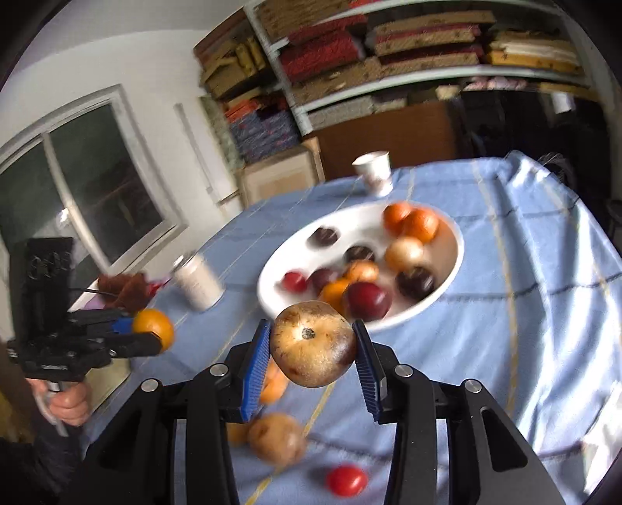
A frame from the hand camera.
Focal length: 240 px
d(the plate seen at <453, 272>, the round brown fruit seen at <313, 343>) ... 16.5 centimeters
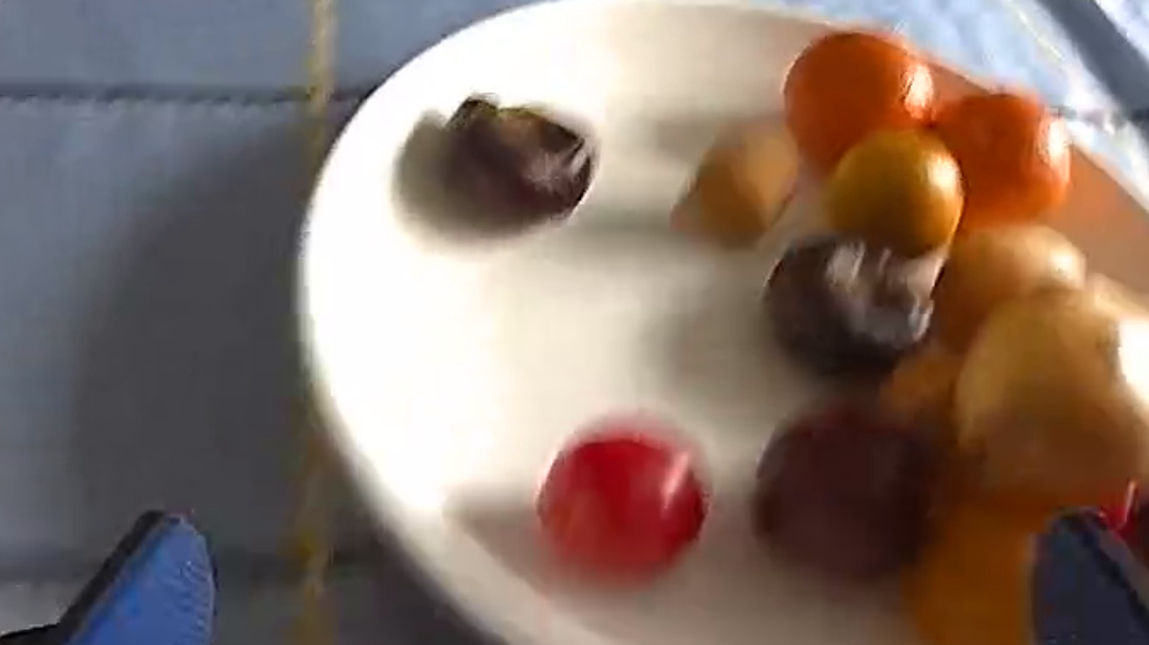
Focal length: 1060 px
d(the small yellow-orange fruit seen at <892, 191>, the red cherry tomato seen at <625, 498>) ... 13.0 centimeters
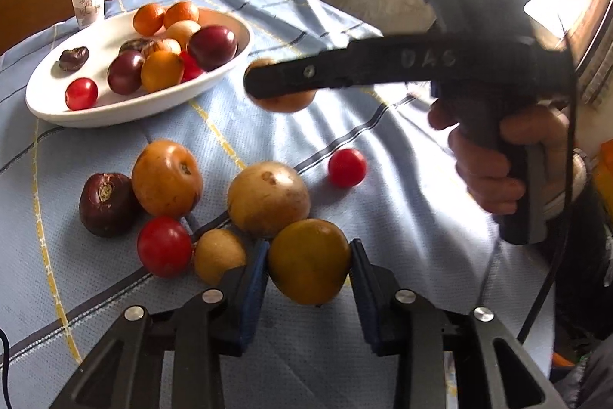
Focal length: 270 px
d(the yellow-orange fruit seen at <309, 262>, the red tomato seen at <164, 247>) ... 6.8 centimeters
